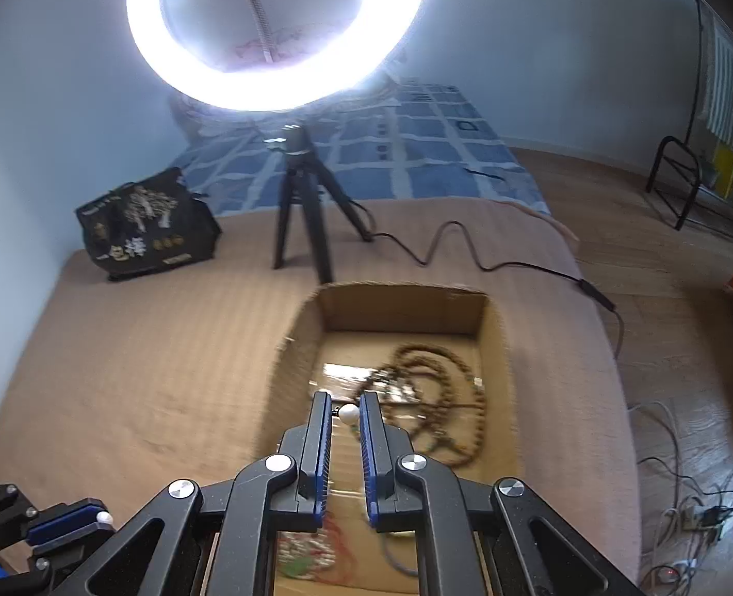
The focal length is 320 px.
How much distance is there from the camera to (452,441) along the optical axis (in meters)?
0.231

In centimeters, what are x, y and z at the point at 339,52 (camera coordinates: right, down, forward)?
(-1.6, -17.9, 17.9)

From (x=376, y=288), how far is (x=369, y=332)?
0.055 m

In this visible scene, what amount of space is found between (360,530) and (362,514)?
13mm

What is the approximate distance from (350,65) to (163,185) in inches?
12.08

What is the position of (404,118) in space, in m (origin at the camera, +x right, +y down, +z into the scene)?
(0.113, -0.506, 0.791)

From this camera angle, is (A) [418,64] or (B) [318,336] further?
(A) [418,64]

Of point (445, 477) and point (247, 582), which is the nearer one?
point (247, 582)

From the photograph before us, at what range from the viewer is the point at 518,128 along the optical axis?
1273 mm

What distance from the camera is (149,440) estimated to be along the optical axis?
0.821 feet

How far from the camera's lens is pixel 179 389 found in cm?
29.1

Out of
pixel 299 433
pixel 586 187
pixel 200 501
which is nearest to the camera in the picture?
pixel 200 501

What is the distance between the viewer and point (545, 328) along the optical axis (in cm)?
30.6

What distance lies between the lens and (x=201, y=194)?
0.597 m

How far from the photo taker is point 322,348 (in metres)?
0.305

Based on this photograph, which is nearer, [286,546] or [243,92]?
[286,546]

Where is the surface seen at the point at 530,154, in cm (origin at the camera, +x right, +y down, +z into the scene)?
(80.7, -71.0, 128.8)

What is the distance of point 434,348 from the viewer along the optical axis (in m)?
0.288

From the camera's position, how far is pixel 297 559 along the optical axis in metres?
0.171

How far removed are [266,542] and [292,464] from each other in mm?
26

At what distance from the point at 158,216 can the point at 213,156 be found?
1.666ft

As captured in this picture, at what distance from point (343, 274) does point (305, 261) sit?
5.9 centimetres

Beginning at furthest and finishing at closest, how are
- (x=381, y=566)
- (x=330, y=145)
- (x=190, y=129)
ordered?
1. (x=190, y=129)
2. (x=330, y=145)
3. (x=381, y=566)
